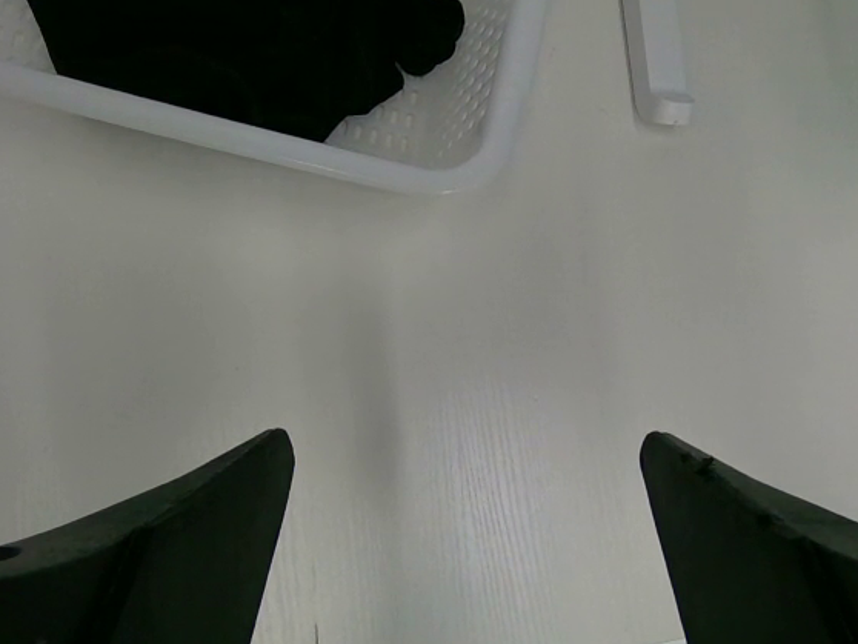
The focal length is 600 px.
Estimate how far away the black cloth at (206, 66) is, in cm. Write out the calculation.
Actual size ≈ 20.7 cm
Opposite edges: (56, 66), (434, 66)
Size in the image = 434 − 56 = 378 px
Depth = focal length × actual size ÷ size in the image = 600 × 20.7 ÷ 378 = 32.9 cm
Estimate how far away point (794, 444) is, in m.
0.405
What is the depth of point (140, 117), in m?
0.246
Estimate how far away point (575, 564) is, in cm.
36.7
